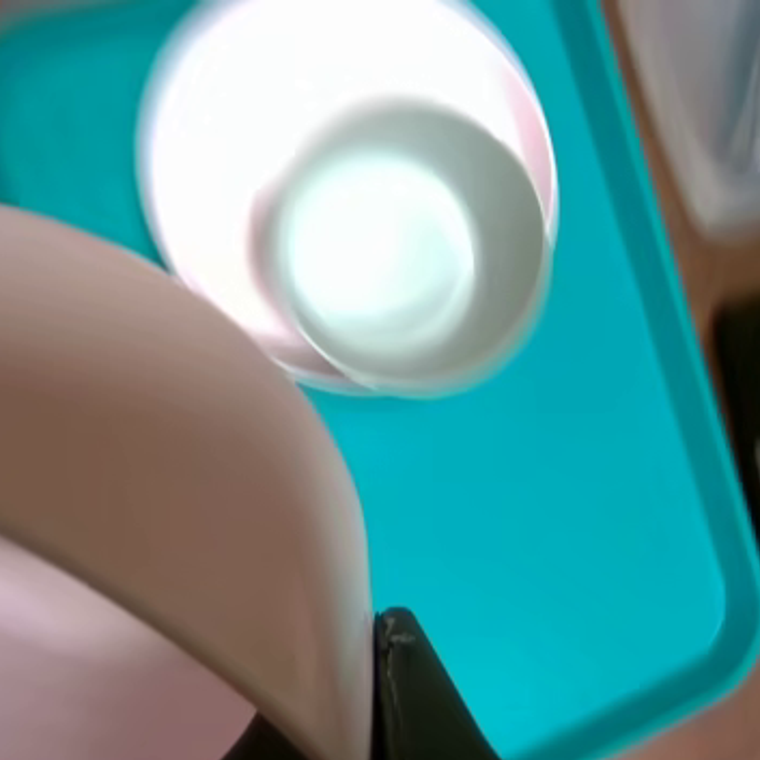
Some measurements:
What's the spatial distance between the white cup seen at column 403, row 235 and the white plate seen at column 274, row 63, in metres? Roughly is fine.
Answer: 0.10 m
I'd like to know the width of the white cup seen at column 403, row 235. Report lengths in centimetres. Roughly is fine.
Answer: I'd put it at 13 cm.
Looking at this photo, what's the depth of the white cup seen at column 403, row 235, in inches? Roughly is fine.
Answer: The depth is 13 in.
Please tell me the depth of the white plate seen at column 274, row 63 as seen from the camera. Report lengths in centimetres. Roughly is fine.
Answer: I'd say 31 cm.
